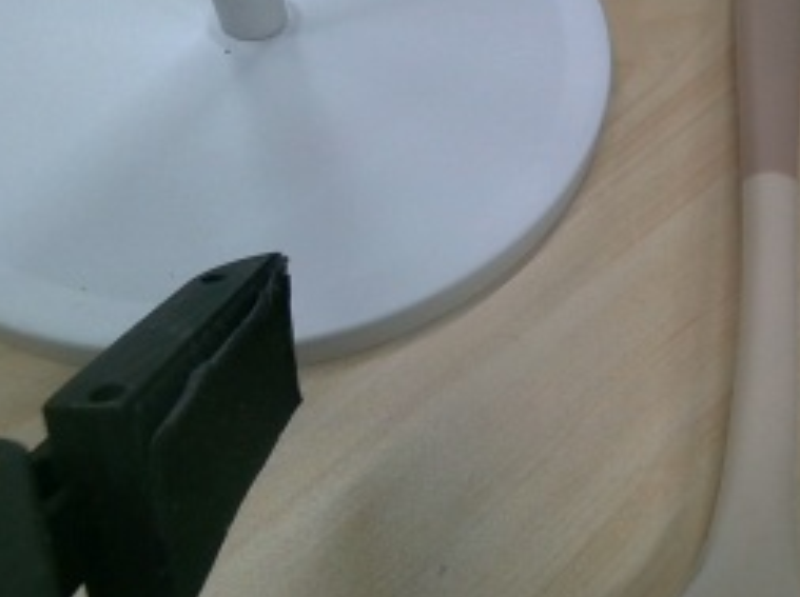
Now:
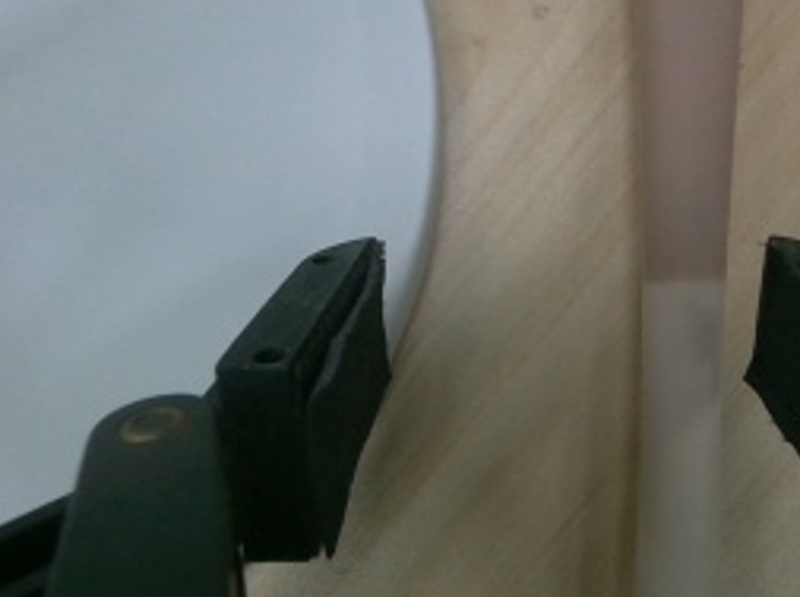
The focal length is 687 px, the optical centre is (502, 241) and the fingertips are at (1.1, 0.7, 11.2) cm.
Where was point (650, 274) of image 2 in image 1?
[751, 171]
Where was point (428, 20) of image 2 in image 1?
[606, 33]
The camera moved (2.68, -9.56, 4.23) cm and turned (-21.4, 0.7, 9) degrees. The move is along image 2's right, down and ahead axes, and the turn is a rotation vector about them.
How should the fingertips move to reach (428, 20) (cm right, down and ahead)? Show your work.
Match in image 1: (606, 33)
Lens distortion: small
Without the rotation = (606, 33) rotated by (21.4, -0.7, -9) degrees = (555, -317)
Parallax in y = -317 - 20 = -337 px
Pixels from centre = -317 - 241 = -558 px
Depth = (focal length · move down - pixels from centre · move ahead) / parallax = (687 · (-9.56) - (-558) · 4.23) / (-337) = (-6567.72 - (-2360.34)) / (-337) = -4207.38 / (-337) = 12.5 cm
Right of the camera = (x - centre x) · depth / focal length = (428 - 502) · 12.5 / 687 = -1.3 cm
Down from the camera = (y - centre y) · depth / focal length = (20 - 241) · 12.5 / 687 = -4.0 cm
From the fingertips = (right, down, depth) - fingertips = (-1.3, -4.0, 12.5) - (1.1, 0.7, 11.2) = (-2.4, -4.7, 1.3) cm
Would closing now pinch that exact spot? no
